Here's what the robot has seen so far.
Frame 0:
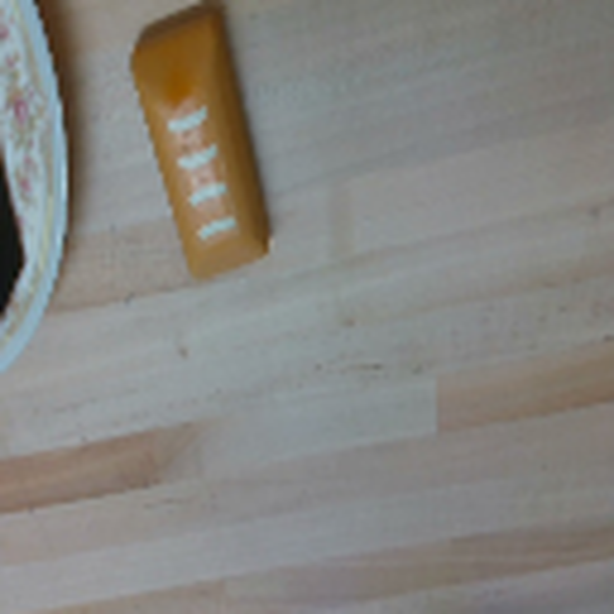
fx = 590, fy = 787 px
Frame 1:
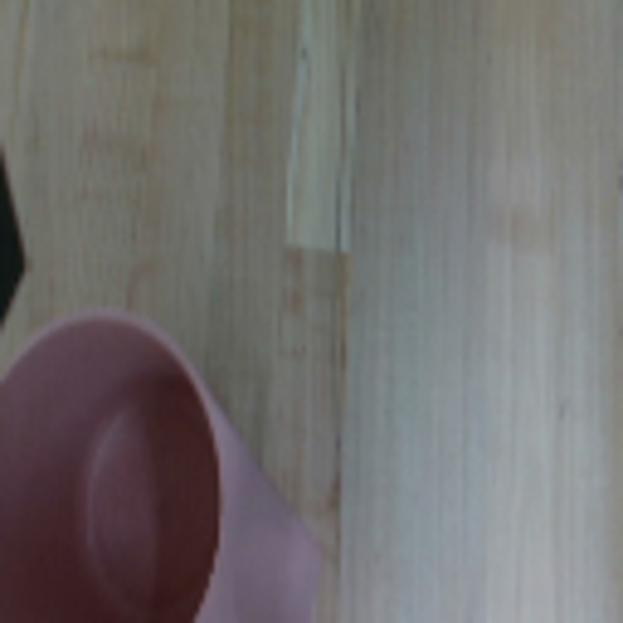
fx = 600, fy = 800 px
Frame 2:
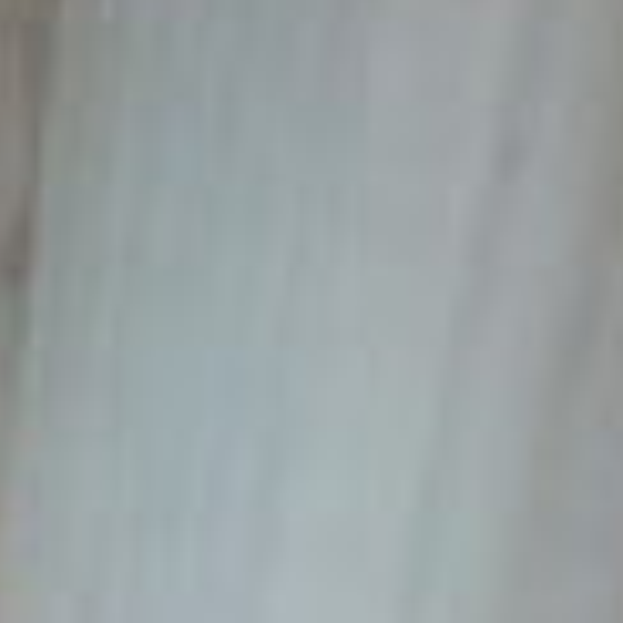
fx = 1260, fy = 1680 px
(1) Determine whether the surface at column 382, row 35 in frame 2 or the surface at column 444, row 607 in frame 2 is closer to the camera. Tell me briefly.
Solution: the surface at column 382, row 35 in frame 2
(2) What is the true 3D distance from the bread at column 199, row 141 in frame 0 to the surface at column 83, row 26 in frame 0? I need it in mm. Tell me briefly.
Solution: My estimate is 75 mm.
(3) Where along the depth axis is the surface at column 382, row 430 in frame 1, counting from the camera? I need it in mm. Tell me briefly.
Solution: About 280 mm.
